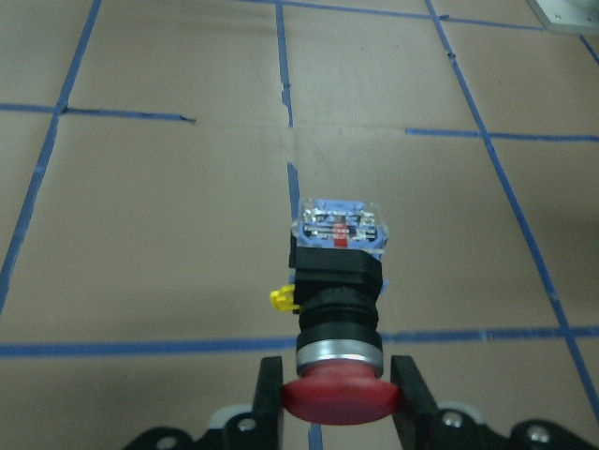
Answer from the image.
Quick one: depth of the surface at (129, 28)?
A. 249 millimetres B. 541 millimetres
B.
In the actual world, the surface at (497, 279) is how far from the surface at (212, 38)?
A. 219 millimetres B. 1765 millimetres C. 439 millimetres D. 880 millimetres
C.
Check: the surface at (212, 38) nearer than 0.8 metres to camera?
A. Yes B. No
A.
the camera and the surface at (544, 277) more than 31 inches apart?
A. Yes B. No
B.
